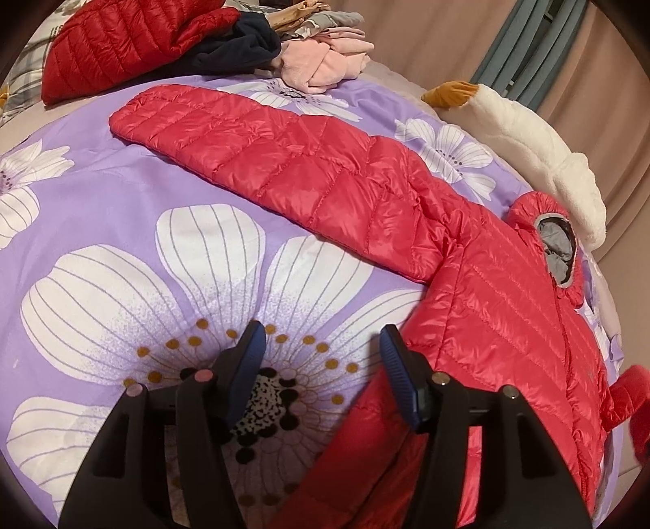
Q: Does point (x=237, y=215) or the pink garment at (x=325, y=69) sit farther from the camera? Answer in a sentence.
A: Ranking point (x=237, y=215) and the pink garment at (x=325, y=69) by depth, the farther comes out as the pink garment at (x=325, y=69).
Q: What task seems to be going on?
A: A robot or hand-held gripper seems to be folding clothes on a bed.
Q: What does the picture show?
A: A red quilted jacket lies spread on a purple bedspread with large white flowers, with black gripper fingers in front and a pile of clothes behind.
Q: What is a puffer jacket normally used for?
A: Keeping warm in cold weather
